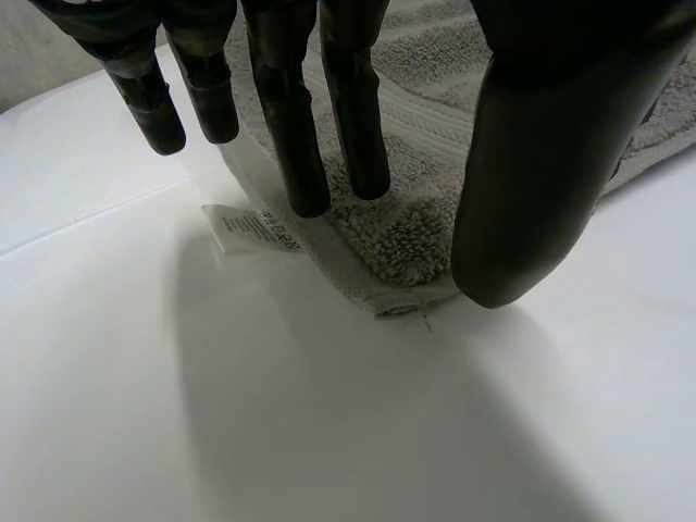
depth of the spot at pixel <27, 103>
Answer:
60.9 cm
